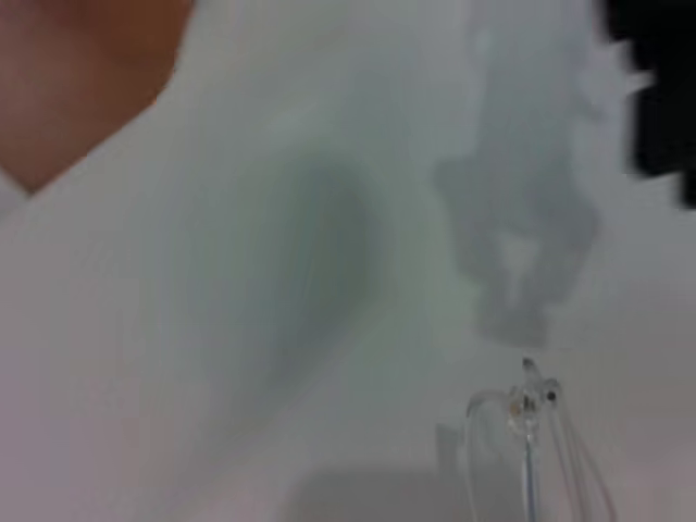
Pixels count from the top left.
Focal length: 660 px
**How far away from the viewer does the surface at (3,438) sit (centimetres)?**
20.2cm

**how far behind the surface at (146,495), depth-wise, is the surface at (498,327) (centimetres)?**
6.7cm

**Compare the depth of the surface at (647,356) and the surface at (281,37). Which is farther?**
the surface at (647,356)

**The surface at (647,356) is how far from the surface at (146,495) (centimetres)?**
22.9cm

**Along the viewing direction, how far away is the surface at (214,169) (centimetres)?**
24.5cm

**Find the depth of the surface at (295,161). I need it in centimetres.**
25.8cm

